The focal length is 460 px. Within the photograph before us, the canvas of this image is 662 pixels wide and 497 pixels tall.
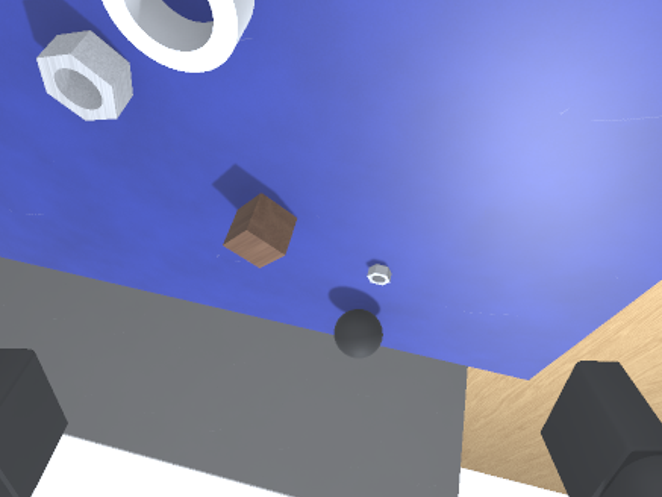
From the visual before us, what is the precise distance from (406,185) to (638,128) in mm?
94

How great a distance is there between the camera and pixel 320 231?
27.7cm

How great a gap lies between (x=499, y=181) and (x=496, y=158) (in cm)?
1.4

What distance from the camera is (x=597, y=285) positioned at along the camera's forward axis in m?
0.261

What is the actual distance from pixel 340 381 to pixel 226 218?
37.9cm

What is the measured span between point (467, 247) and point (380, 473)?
0.393m

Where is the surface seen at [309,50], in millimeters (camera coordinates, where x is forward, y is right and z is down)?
(181, -8, -76)

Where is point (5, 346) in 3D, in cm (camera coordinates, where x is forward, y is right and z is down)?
(60.6, -43.9, 13.1)

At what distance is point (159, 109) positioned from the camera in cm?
22.4

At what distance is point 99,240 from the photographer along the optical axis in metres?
0.350

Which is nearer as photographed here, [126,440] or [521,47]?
[521,47]

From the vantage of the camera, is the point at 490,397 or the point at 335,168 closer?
the point at 335,168

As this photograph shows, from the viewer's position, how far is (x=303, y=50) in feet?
0.596

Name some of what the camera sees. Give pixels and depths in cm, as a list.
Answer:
- nut (94, 65): 19.2 cm
- cube (261, 231): 25.1 cm
- ball (358, 334): 32.3 cm

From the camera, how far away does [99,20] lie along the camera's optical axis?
0.624 ft

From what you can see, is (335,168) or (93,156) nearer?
(335,168)

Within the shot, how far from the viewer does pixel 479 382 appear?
8.217 feet

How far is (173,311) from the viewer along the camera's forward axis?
0.648 m
